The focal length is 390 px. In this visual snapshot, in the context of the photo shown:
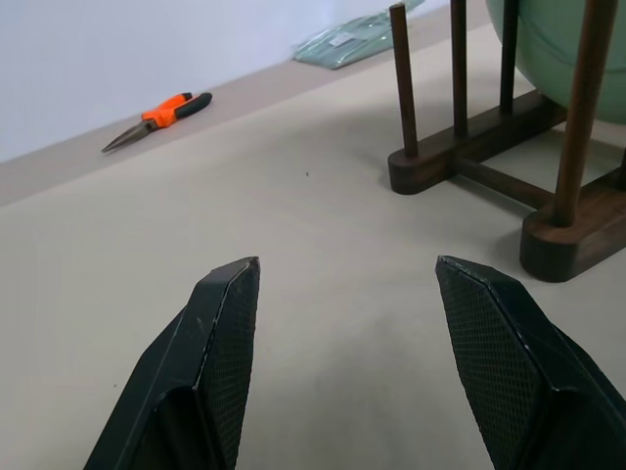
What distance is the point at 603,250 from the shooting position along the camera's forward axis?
0.492 feet

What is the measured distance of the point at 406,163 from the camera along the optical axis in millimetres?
220

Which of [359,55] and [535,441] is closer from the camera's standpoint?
[535,441]

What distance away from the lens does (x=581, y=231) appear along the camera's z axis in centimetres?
14.4

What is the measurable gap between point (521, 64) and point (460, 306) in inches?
8.18

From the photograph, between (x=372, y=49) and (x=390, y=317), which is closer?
(x=390, y=317)

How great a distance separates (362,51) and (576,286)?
443 mm

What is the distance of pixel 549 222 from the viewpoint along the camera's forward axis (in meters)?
0.150

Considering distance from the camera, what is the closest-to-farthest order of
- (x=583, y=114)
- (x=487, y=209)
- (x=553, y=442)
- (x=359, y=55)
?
(x=553, y=442) → (x=583, y=114) → (x=487, y=209) → (x=359, y=55)

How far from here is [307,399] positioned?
0.406 feet

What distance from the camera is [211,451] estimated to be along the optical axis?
6.5 centimetres

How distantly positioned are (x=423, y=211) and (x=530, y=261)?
6.5 cm

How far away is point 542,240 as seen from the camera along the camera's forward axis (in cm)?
14.6

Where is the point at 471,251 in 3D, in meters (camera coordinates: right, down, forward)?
(0.071, 0.006, 0.173)

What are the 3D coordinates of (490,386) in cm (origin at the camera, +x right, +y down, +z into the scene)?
(3.5, 2.9, 7.5)

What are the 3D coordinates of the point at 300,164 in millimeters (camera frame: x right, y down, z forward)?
(-9, -53, 284)

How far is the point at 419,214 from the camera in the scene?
0.676ft

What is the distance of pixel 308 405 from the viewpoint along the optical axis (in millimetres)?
122

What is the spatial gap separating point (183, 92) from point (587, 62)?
54.5 centimetres

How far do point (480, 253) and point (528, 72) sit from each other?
13.7cm

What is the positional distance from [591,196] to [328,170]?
154mm

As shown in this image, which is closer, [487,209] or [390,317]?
[390,317]

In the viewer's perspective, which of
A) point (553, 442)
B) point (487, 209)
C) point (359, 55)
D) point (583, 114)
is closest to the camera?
point (553, 442)
